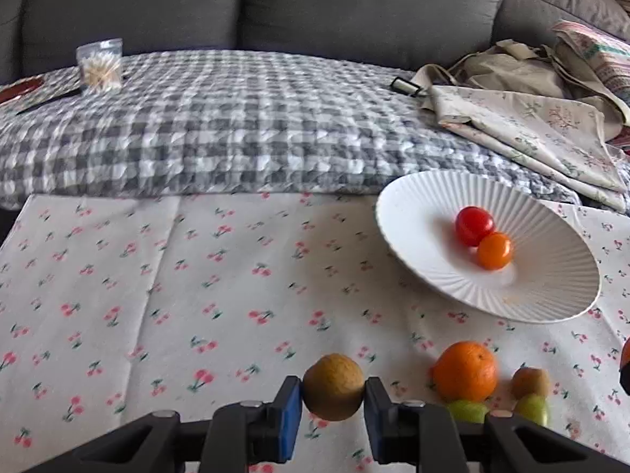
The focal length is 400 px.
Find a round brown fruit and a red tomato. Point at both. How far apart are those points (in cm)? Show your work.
Round brown fruit: at (334, 386), depth ~ 14.2 cm
Red tomato: at (474, 225), depth ~ 35.8 cm
Gap across the image ~ 16.5 cm
Depth gap = 35.8 - 14.2 = 21.6 cm
Total distance = sqrt(gap across the image**2 + depth gap**2) = sqrt(16.5**2 + 21.6**2) = 27.2 cm
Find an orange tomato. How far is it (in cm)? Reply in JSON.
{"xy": [495, 251], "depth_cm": 34.3}
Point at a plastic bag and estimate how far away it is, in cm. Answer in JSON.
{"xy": [100, 63], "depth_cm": 44.7}
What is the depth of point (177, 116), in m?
0.395
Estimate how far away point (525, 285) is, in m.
0.333
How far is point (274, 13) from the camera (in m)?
0.716
